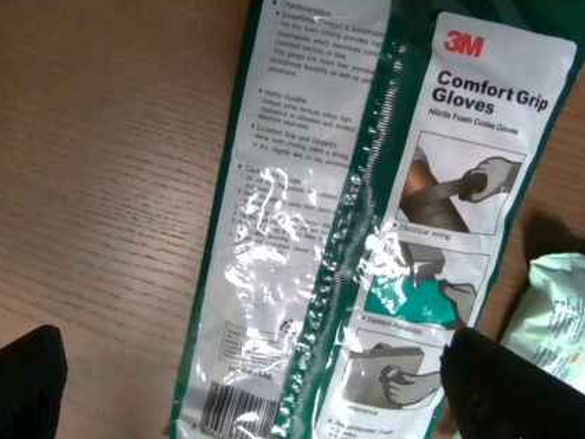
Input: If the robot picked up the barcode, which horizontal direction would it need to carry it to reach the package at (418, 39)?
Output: right
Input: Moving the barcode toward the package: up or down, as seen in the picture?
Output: up
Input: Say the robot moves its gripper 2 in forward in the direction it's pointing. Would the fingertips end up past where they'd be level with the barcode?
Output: no
